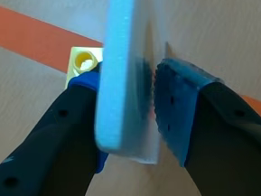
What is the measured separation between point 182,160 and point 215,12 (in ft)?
0.250

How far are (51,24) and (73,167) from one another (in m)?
0.101

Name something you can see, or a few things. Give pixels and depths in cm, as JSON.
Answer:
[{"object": "yellow block", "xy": [84, 58], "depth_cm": 16.3}, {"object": "card", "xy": [124, 24], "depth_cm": 8.8}]

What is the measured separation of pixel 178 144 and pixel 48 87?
7.3cm

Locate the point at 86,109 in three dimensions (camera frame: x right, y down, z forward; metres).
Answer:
(-0.012, 0.003, 0.099)

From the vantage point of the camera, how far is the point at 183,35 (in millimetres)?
161

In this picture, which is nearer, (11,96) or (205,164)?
(205,164)

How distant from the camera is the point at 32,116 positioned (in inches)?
6.40

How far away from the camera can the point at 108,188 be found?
5.91 inches

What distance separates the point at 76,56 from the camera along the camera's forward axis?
163mm

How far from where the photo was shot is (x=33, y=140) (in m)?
0.083

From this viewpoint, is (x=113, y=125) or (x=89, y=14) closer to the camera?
(x=113, y=125)

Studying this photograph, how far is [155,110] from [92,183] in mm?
43

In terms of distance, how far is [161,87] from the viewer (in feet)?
0.417

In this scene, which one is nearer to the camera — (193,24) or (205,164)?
(205,164)

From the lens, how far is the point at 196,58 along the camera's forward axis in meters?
0.157

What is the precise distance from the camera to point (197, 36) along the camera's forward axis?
160mm

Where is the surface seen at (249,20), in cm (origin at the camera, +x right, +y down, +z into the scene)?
(5.3, -3.5, 15.8)
